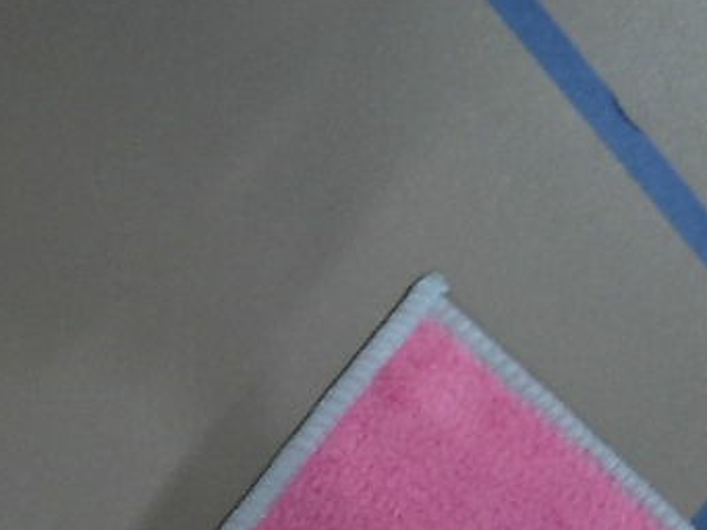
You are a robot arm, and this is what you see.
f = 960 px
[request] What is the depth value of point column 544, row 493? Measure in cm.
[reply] 24.7 centimeters
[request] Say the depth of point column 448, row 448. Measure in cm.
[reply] 24.0 centimeters
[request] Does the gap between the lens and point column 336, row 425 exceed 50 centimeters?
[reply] nope
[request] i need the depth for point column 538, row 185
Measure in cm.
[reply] 24.5 centimeters
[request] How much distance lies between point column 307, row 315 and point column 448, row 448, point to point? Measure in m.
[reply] 0.049 meters
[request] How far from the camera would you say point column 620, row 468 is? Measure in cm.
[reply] 25.5 centimeters
